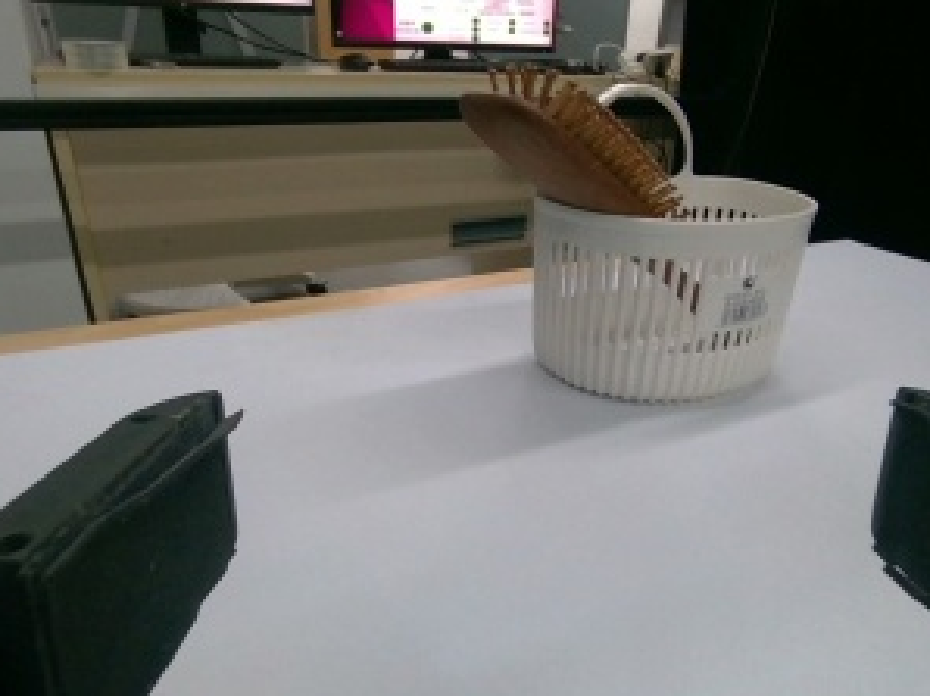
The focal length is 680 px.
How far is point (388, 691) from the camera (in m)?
0.20
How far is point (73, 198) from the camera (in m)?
1.26
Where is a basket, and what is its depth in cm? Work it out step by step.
Position in the image: (663, 291)
Edge pixels: (534, 216), (793, 286)
Size in the image = √((793 − 534)² + (286 − 216)²) = 268 px
Real size ≈ 14.4 cm
Depth = focal length × real size / size in the image = 680 × 14.4 / 268 = 36.5 cm
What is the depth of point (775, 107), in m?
1.46
